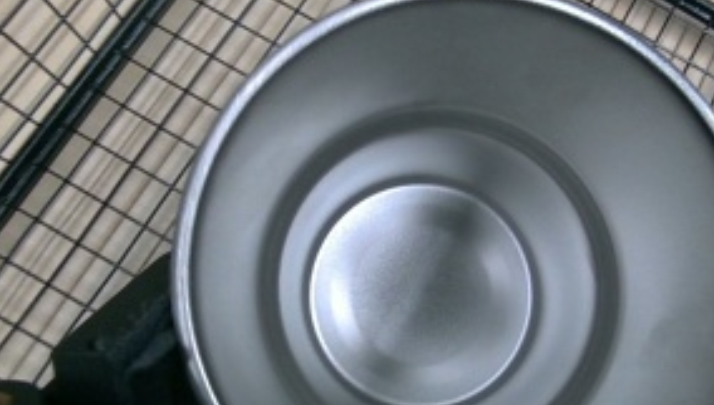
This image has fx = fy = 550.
pixel of the cup: <466, 267>
point <134, 325> distance from viewpoint: 0.065 m.
